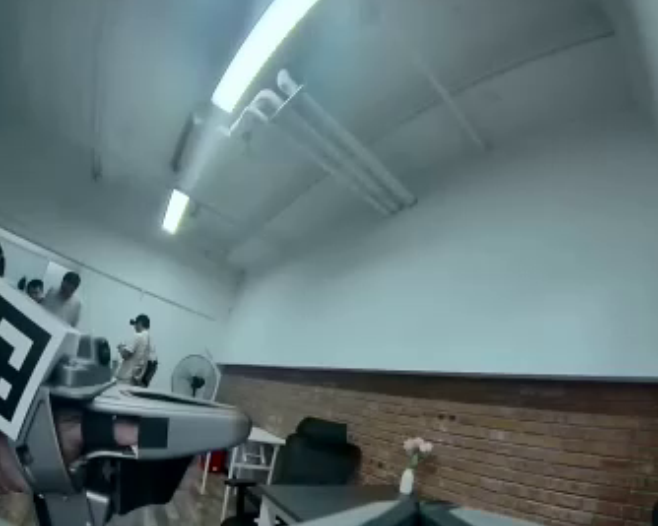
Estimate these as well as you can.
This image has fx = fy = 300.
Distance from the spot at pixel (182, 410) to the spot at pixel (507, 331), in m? ~1.392 metres
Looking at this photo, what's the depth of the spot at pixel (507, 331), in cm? ~119.4 centimetres
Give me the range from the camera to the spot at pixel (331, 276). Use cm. ~290.3 centimetres
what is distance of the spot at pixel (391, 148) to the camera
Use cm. ~253.2 centimetres
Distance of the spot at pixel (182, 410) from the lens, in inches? ~6.9 inches
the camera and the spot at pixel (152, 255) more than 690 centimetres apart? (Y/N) N
